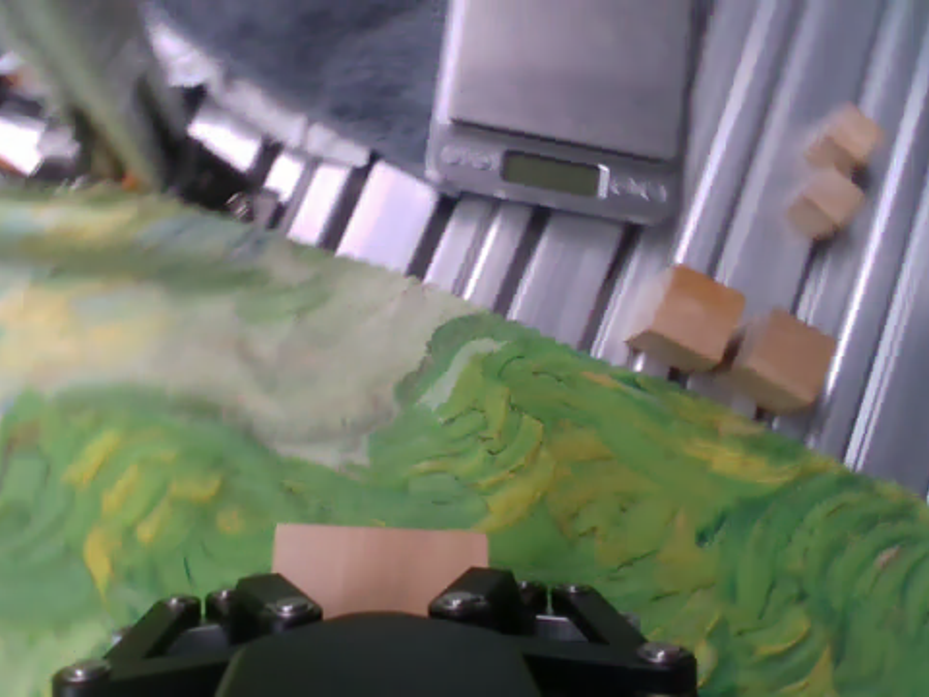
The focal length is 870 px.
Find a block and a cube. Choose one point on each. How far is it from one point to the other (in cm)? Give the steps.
Block: at (688, 310), depth: about 35.2 cm
Cube: at (825, 206), depth: about 37.8 cm
Offset in the image plane: about 8.2 cm
Depth offset = 37.8 - 35.2 = 2.6 cm
Total distance = sqrt(offset in the image plane^2 + depth offset^2) = sqrt(8.2^2 + 2.6^2) = 8.6 cm
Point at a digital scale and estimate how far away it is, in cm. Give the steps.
Position in the image: (564, 80)
Edges: (438, 88), (686, 114)
Size in pixels = sqrt((686 - 438)^2 + (114 - 88)^2) = 249 px
Physical size: about 10.8 cm
Depth = focal length * physical size / size in pixels = 870 * 10.8 / 249 = 37.7 cm
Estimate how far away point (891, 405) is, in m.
0.383
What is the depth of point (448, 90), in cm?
37.0
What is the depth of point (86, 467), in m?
0.349
